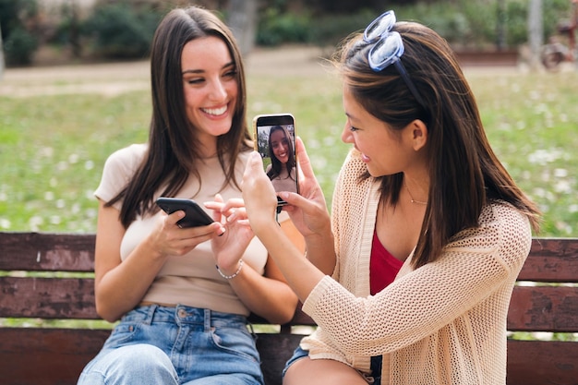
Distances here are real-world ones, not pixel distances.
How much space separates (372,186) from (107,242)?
105cm

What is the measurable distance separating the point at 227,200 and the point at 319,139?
21.0ft

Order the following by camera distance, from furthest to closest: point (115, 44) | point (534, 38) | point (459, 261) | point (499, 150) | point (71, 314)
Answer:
point (115, 44)
point (534, 38)
point (499, 150)
point (71, 314)
point (459, 261)

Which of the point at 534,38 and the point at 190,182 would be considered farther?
the point at 534,38

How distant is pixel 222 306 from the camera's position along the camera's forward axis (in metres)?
3.00

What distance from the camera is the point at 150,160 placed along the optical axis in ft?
10.3

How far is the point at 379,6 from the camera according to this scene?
27391 millimetres

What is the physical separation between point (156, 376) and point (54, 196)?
5180mm

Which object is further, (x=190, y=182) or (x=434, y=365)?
(x=190, y=182)

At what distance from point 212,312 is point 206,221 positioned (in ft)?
1.57

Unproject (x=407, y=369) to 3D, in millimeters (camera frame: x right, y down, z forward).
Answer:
(376, 562, 2518)

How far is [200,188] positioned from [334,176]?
4306 millimetres

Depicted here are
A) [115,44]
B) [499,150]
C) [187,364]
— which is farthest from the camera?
[115,44]

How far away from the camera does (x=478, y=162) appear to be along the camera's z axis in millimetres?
2330

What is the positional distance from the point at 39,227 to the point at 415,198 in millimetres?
4408

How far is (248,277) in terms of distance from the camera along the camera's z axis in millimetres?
2855

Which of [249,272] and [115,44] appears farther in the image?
[115,44]

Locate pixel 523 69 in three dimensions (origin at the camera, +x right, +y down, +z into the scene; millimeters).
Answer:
(5038, -2643, 17094)

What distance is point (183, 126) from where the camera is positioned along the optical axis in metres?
3.15

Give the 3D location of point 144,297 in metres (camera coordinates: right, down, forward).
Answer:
(-0.55, 0.40, 3.01)

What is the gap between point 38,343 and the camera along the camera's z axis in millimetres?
3381

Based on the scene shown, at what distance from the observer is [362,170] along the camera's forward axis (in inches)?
110

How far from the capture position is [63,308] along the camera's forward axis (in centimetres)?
335
